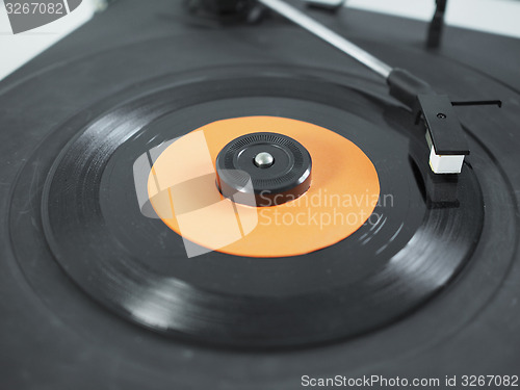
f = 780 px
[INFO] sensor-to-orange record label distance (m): 0.300
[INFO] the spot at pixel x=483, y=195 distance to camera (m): 0.306
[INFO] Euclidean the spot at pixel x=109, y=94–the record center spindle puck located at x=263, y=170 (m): 0.100
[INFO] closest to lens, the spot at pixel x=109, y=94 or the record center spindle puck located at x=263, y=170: record center spindle puck located at x=263, y=170
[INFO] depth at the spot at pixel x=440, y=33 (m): 0.411
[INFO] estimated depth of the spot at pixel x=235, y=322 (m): 0.264
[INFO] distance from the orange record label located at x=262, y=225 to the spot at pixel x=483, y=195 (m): 0.087
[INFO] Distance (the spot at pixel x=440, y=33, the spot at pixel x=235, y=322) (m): 0.221
